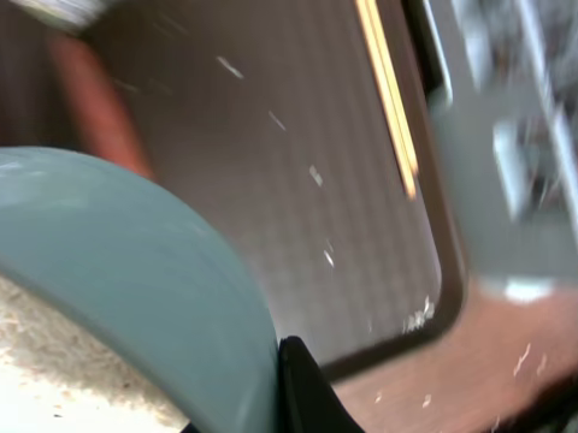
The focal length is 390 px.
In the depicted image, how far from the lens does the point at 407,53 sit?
313 mm

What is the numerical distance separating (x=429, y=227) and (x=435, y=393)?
0.140 metres

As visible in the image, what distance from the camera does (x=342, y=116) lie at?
0.304 metres

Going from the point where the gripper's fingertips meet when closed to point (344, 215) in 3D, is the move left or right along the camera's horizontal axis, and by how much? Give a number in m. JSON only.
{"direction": "right", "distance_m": 0.048}

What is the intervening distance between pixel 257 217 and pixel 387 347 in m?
0.148

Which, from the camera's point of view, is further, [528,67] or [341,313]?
[341,313]

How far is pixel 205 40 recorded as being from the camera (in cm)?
27.5

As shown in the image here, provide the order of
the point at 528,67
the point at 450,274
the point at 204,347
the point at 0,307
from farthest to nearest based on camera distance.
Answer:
the point at 450,274
the point at 528,67
the point at 0,307
the point at 204,347

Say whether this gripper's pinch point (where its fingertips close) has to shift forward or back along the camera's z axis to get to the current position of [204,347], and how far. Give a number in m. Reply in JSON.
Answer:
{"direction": "back", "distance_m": 0.029}

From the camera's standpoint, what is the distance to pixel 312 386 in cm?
6.7

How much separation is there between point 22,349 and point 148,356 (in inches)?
2.46

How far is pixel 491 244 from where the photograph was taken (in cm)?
30.7

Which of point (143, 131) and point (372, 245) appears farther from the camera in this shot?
point (372, 245)

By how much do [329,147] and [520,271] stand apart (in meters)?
0.166

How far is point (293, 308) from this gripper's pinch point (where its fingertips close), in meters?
0.202

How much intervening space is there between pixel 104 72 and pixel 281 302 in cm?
20.1

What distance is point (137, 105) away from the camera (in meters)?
0.263

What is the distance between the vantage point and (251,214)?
285 mm

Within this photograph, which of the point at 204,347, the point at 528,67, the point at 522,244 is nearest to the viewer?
the point at 204,347

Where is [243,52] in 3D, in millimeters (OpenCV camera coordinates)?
(-33, -120, 283)

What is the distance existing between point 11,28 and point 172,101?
110 mm

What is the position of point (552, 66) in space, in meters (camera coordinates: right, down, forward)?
(0.231, -0.132, 0.352)

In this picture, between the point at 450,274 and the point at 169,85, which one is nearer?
the point at 169,85

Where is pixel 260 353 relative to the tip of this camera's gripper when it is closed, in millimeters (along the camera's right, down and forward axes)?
(0, -6, -16)

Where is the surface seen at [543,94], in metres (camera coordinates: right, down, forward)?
(0.151, -0.073, 0.237)

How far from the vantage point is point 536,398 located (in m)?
0.360

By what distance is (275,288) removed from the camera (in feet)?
0.950
